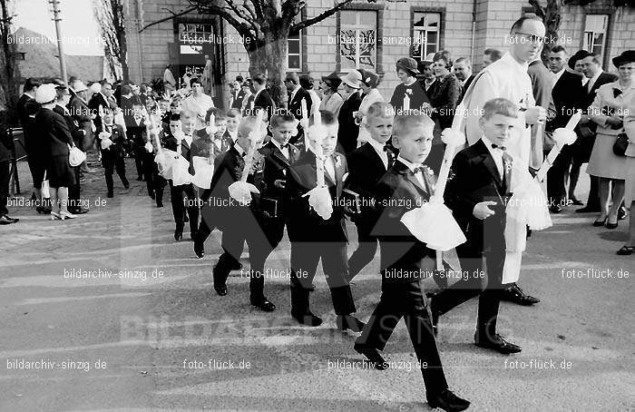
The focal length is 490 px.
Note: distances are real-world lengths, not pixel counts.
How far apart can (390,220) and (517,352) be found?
1472 mm

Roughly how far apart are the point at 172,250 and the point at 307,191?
9.72 ft

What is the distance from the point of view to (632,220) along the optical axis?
565 centimetres

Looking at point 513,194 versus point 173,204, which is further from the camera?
point 173,204

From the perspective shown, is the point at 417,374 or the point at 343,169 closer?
the point at 417,374

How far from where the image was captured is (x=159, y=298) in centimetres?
471

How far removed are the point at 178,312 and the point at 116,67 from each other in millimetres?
44404

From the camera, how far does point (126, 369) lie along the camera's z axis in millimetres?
3457

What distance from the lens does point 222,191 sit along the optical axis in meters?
4.75

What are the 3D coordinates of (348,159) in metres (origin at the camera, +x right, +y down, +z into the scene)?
(0.25, -0.37, 3.91)

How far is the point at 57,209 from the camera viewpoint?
26.1 ft

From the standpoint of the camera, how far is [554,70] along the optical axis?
7.46 metres

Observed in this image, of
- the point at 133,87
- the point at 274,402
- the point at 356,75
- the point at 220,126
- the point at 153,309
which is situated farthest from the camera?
the point at 133,87

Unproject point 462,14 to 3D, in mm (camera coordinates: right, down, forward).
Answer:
(5366, -7115, 18297)

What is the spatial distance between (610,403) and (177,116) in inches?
218

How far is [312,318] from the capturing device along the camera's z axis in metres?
4.08

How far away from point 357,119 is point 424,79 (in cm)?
231

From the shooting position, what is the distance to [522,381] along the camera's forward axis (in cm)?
323

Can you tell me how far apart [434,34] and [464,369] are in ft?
56.6

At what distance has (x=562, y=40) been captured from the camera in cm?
1873

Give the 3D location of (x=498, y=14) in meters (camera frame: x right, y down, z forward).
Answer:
(6.56, -6.92, 17.88)

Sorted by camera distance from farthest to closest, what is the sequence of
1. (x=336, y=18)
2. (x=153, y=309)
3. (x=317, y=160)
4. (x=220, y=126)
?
(x=336, y=18)
(x=220, y=126)
(x=153, y=309)
(x=317, y=160)

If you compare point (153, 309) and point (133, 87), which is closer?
point (153, 309)
